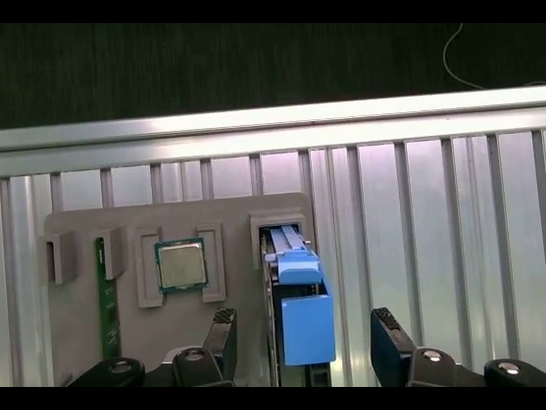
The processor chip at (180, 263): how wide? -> approx. 3.4 centimeters
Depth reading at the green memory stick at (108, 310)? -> approx. 27.9 centimeters
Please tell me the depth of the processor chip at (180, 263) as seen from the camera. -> approx. 28.5 centimeters
